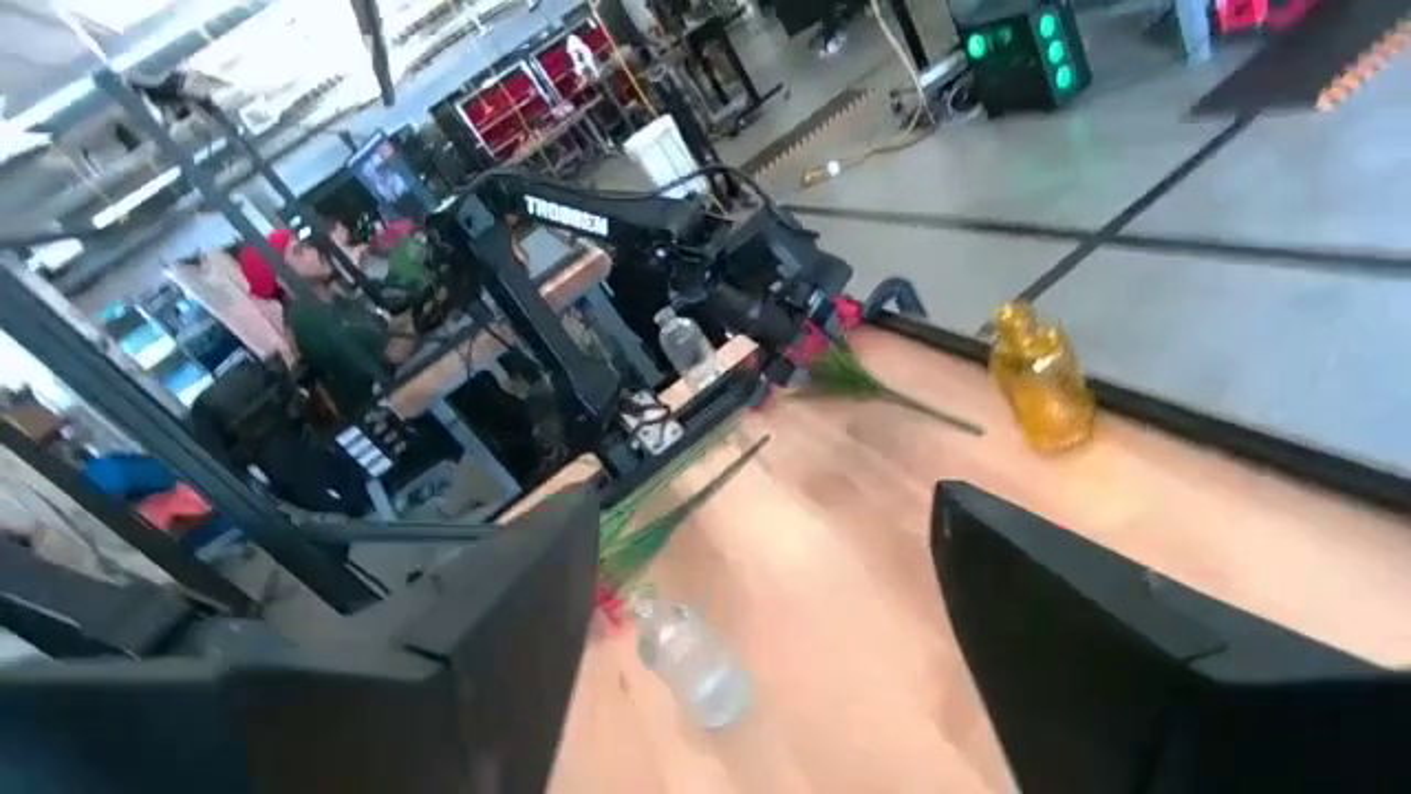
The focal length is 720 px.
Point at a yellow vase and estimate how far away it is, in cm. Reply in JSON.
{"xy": [1037, 371], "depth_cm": 57.4}
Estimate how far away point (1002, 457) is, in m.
0.638
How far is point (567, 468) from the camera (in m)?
1.099
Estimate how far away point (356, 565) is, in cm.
93.1
